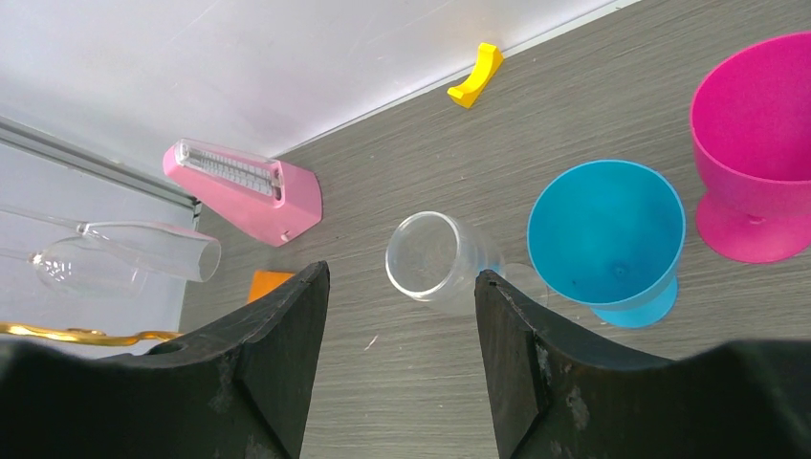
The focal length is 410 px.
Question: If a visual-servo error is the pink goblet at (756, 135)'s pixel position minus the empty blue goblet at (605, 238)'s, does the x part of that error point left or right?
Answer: right

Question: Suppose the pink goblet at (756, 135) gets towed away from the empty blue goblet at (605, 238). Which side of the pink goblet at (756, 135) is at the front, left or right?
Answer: right

